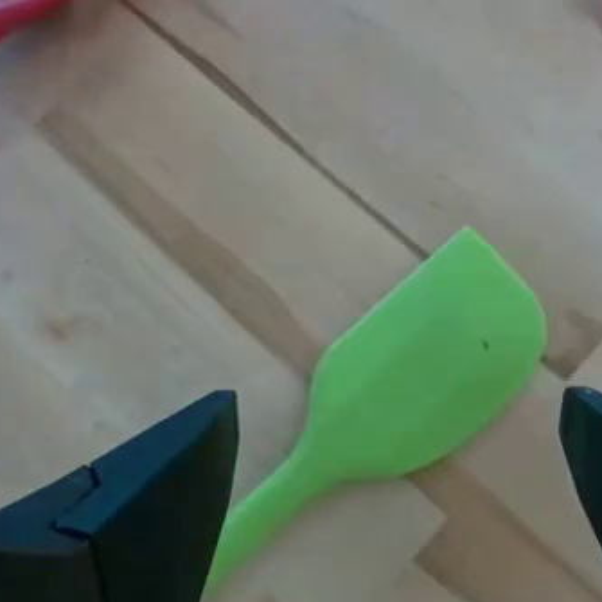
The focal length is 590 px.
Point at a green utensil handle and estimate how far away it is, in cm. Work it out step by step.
Location: (295, 484)
Edge pixels: (239, 505), (269, 538)
Apparent size = √((269 - 239)² + (538 - 505)²) = 45 px
Physical size ≈ 1.1 cm
Distance from the camera = focal length · physical size / apparent size = 590 · 1.1 / 45 = 14.4 cm
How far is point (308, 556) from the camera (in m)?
0.143
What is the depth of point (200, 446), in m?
0.084
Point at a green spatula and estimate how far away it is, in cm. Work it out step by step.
Location: (423, 371)
Edge pixels: (313, 376), (402, 475)
Apparent size = √((402 - 313)² + (475 - 376)²) = 133 px
Physical size ≈ 3.2 cm
Distance from the camera = focal length · physical size / apparent size = 590 · 3.2 / 133 = 14.2 cm
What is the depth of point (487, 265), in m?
0.147
